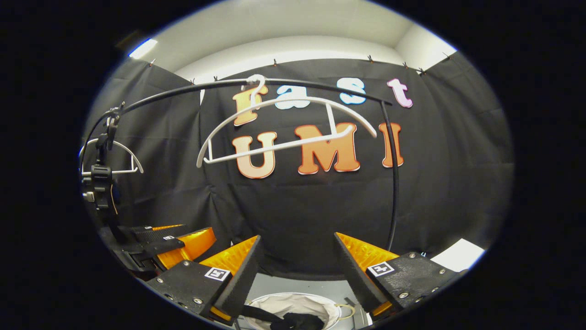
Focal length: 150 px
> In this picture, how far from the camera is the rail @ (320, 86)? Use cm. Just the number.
32.2
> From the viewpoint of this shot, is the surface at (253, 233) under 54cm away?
Nope.
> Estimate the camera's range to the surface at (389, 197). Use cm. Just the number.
78.7
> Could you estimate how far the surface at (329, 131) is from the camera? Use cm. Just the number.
86.4
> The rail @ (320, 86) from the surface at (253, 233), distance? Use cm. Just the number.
113.7
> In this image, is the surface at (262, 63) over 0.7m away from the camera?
Yep.
